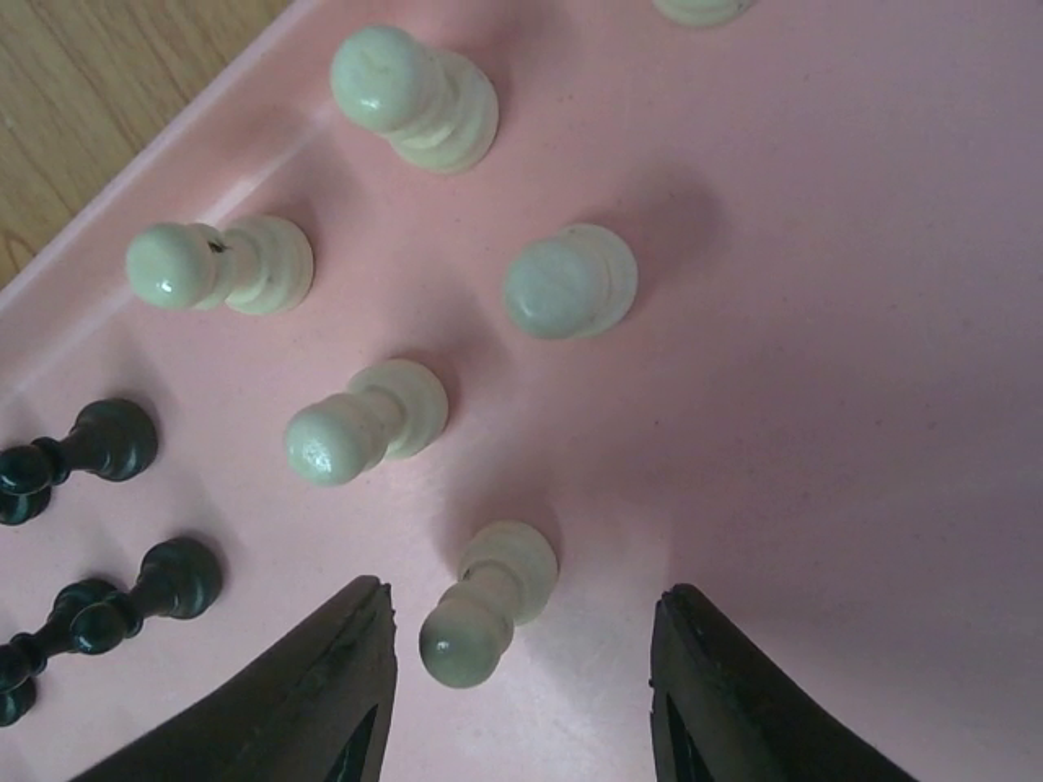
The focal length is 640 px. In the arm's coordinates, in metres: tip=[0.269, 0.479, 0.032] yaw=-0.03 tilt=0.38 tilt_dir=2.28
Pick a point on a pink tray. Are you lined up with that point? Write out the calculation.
Pink tray: pixel (802, 435)
Going straight down, the gripper lands at: (529, 616)
Gap right in the picture ≈ 0.037 m
Gap up in the picture ≈ 0.028 m
Picture right, in the arm's axes = (cos(yaw), sin(yaw)) = (cos(-0.03), sin(-0.03)) = (1.000, -0.030)
Picture up, in the arm's axes = (-sin(yaw), cos(yaw)) = (0.030, 1.000)
Move = gap right * picture right + gap up * picture up = 0.037 * (1.000, -0.030) + 0.028 * (0.030, 1.000) = (0.038, 0.027) m
New position = tip + move = (0.269, 0.479) + (0.038, 0.027) = (0.307, 0.506) m
Distance to move = sqrt(0.038^2 + 0.027^2) = 0.047 m
Lined up (within 0.02 m)? 0.047 >= 0.02, so no
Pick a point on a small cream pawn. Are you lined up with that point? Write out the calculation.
Small cream pawn: pixel (421, 96)
Going straight down, the gripper lands at: (529, 616)
Gap right in the picture ≈ -0.009 m
Gap up in the picture ≈ 0.070 m
Picture right, in the arm's axes = (cos(yaw), sin(yaw)) = (cos(-0.03), sin(-0.03)) = (1.000, -0.030)
Picture up, in the arm's axes = (-sin(yaw), cos(yaw)) = (0.030, 1.000)
Move = gap right * picture right + gap up * picture up = -0.009 * (1.000, -0.030) + 0.070 * (0.030, 1.000) = (-0.007, 0.070) m
New position = tip + move = (0.269, 0.479) + (-0.007, 0.070) = (0.262, 0.549) m
Distance to move = sqrt((-0.007)^2 + 0.070^2) = 0.070 m
Lined up (within 0.02 m)? 0.070 >= 0.02, so no
